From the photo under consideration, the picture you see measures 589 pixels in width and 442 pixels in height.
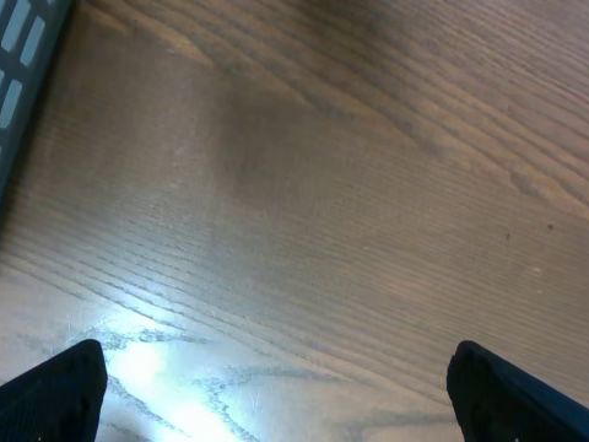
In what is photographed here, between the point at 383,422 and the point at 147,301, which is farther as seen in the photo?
the point at 383,422

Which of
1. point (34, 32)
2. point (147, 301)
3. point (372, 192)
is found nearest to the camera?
point (34, 32)

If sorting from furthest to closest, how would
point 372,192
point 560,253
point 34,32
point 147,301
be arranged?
point 560,253 → point 372,192 → point 147,301 → point 34,32

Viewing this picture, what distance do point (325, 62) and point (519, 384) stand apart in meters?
0.26

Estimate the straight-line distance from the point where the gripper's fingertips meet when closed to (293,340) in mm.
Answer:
207

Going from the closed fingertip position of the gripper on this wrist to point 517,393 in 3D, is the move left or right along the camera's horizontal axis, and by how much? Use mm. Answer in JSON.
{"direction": "right", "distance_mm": 45}

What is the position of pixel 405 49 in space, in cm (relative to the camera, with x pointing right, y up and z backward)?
(8.2, 12.7, -29.9)

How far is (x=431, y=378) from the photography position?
1.034ft

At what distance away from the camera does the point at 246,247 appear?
0.28m

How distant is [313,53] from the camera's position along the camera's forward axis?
28.7 cm

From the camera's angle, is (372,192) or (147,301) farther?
(372,192)

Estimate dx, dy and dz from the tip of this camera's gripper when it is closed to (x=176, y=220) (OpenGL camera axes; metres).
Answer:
(-0.077, 0.034, -0.181)

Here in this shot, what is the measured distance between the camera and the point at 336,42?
0.29 m

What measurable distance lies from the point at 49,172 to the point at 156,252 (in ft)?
0.29

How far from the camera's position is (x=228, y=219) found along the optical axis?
28.2 cm

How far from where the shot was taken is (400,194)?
304mm

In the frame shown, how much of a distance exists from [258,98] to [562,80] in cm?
24.2

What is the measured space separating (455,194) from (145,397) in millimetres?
275

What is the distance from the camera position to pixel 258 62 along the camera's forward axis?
0.28 metres

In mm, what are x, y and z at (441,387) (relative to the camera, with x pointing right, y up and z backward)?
(115, -131, -317)

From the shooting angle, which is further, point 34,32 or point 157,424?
point 157,424

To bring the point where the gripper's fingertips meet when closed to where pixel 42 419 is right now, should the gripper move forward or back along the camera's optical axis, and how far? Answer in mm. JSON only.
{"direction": "back", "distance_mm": 25}

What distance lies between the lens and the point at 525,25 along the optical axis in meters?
0.32

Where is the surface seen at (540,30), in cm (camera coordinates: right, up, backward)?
(19.1, 14.9, -31.8)

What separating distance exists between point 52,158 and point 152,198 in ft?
0.23

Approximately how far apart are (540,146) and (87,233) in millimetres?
347

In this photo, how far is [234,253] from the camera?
284 mm
